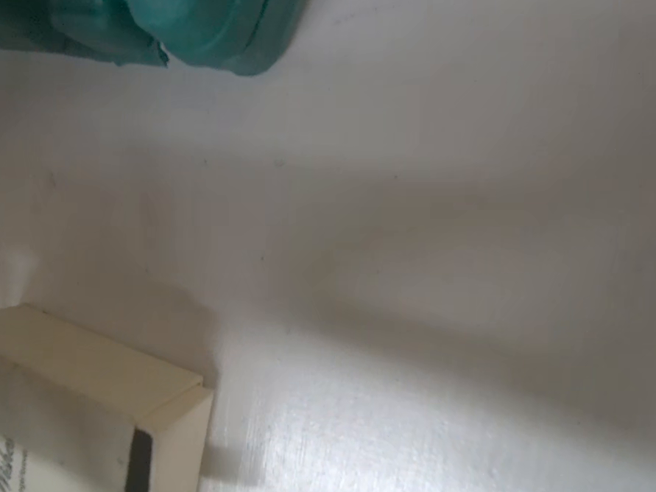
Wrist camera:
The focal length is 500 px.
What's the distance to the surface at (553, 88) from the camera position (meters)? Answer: 0.124 meters
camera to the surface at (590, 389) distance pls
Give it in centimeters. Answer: 12.6 centimeters
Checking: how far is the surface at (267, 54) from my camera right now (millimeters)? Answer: 127 millimeters
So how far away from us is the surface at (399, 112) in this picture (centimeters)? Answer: 13.0 centimeters
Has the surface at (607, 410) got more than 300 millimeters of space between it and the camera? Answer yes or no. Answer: no
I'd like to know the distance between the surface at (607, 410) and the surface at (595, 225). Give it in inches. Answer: 1.6 inches
